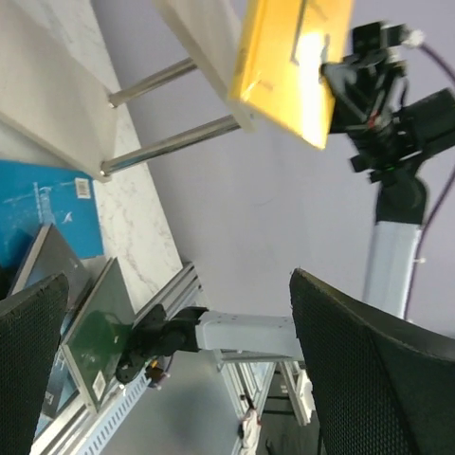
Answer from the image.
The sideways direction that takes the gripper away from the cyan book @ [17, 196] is right.
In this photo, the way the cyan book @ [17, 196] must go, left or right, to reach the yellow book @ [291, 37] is right.
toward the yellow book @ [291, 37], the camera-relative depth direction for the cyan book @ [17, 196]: closer
